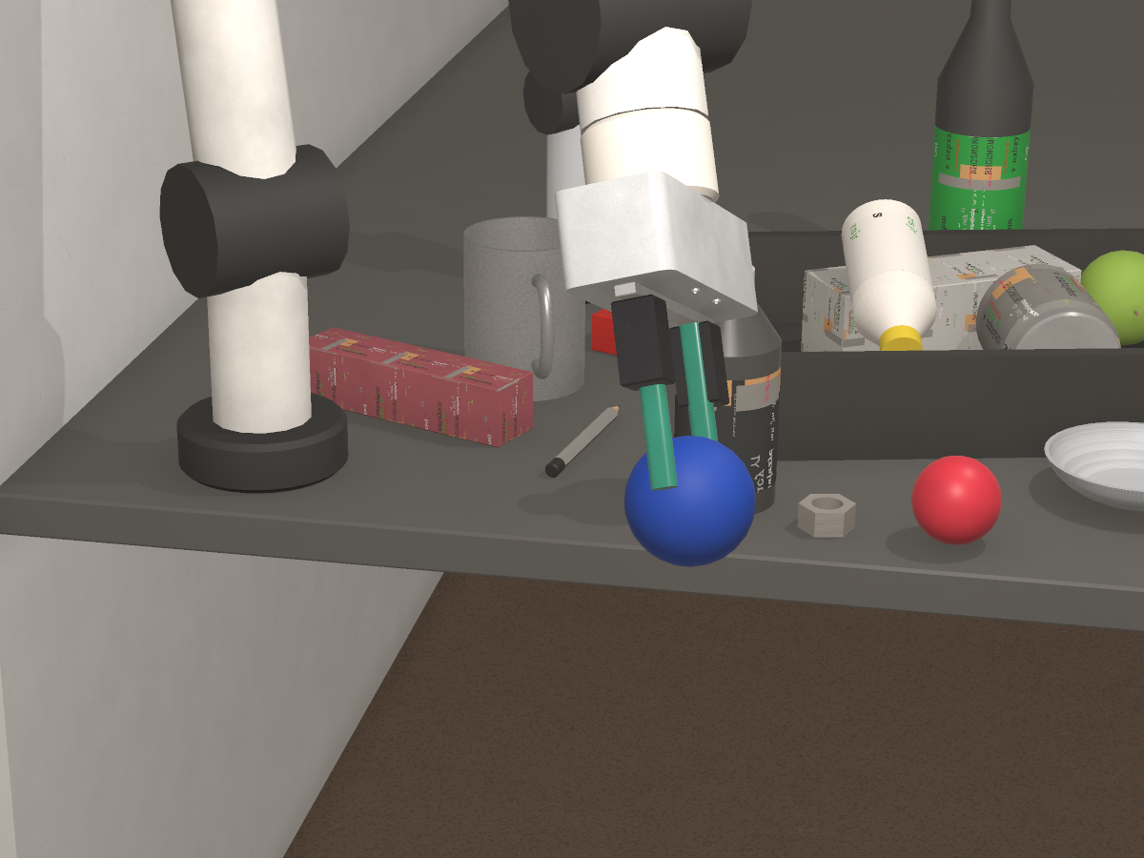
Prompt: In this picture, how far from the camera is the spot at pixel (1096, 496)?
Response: ~1.58 metres.

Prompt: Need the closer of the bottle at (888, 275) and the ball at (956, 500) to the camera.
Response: The ball.

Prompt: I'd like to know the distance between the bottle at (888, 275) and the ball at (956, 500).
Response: ~0.28 metres.

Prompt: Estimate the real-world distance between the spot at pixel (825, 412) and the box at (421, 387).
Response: ~0.28 metres.

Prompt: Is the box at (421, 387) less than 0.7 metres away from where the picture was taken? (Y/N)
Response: N.

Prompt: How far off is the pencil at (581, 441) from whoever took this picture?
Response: ~1.68 metres.

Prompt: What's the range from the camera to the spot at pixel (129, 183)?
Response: ~1.82 metres.

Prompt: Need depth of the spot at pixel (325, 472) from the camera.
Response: ~1.63 metres.

